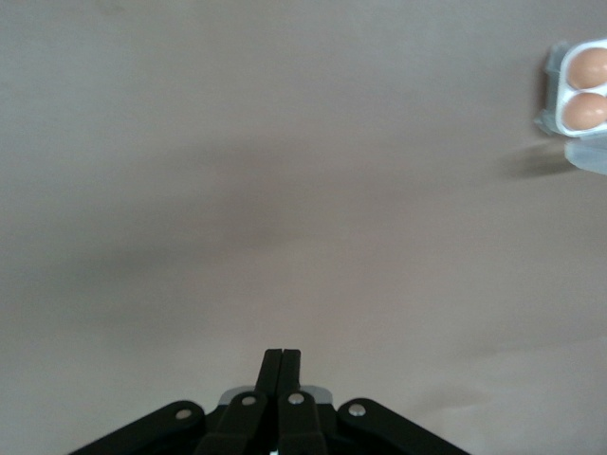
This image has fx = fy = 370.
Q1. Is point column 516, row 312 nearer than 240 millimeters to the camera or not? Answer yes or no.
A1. No.

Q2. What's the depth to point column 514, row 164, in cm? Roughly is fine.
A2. The depth is 47 centimeters.

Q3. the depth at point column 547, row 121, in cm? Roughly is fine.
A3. Around 44 centimeters.

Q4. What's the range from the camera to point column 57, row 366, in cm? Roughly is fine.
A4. Depth: 60 centimeters.

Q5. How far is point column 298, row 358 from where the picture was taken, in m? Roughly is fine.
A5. The camera is 0.16 meters from point column 298, row 358.

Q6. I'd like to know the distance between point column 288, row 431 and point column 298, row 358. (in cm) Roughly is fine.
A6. The distance is about 7 centimeters.

